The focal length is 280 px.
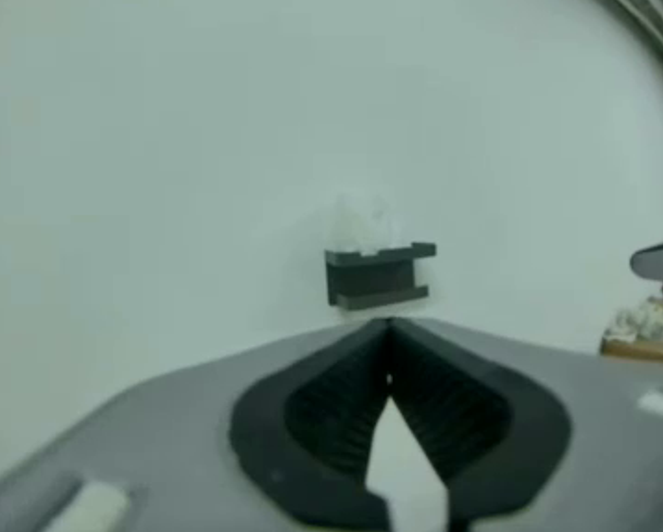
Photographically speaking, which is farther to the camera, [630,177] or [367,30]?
[630,177]

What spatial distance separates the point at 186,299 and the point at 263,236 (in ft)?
0.605

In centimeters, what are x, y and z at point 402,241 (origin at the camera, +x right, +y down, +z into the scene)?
(15.4, -4.9, 59.6)

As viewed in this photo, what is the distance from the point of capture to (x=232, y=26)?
434mm

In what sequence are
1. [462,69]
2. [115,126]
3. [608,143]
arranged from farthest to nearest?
[608,143] → [462,69] → [115,126]

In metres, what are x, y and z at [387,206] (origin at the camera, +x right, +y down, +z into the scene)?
(0.119, -0.123, 0.576)

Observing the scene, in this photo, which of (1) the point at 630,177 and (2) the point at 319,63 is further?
(1) the point at 630,177

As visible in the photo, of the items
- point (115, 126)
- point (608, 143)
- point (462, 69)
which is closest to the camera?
point (115, 126)

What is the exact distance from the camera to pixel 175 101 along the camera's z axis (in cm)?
44.0

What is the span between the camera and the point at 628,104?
0.881m

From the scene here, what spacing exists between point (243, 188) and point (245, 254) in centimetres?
12.3

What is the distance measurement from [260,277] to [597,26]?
2216 millimetres

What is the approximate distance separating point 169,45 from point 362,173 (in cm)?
48.3

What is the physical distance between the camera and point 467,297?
2.175 ft

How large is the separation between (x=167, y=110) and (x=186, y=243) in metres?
0.251

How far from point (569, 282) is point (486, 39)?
0.875 metres

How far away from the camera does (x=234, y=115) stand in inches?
18.56

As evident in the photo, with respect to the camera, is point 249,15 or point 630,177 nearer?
point 249,15

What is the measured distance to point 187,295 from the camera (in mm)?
509

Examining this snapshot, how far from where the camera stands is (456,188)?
24.19 inches

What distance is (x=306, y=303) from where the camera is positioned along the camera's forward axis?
56.3 cm

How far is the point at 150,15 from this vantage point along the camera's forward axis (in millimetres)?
391

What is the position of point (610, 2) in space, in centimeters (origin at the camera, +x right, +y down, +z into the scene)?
(215.9, -188.1, 84.6)
